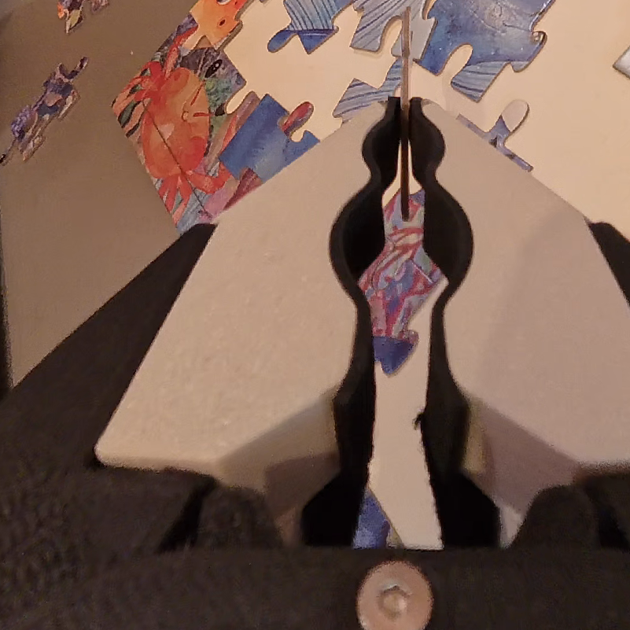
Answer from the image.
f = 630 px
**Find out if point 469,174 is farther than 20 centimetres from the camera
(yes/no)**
No

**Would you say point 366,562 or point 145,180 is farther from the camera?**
Point 145,180 is further.

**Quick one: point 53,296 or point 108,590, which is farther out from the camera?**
Looks like point 53,296.

